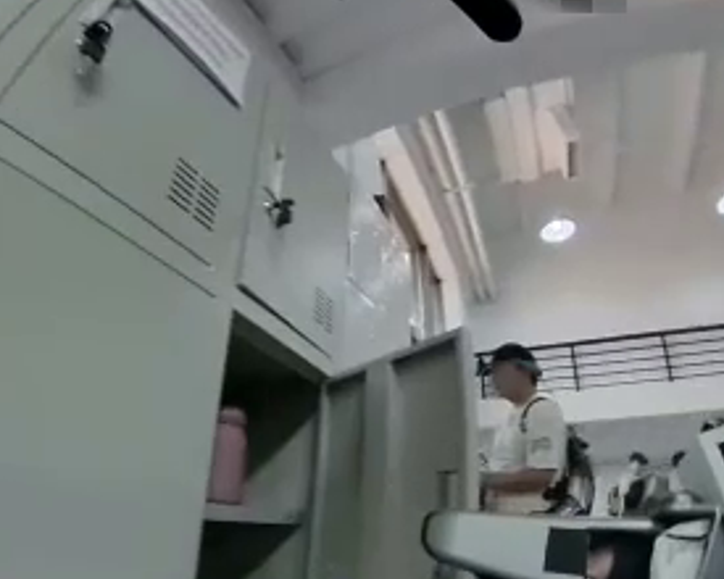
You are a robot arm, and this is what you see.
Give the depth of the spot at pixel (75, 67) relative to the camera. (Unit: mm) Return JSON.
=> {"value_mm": 295}
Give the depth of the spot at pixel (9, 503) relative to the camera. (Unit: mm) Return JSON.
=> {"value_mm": 155}
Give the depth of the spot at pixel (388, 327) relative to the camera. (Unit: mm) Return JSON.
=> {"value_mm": 998}
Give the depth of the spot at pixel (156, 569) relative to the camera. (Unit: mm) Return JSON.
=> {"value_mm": 236}
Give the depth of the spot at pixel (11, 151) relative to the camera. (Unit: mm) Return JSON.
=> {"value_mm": 224}
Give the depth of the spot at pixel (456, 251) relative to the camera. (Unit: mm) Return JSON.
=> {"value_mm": 6740}
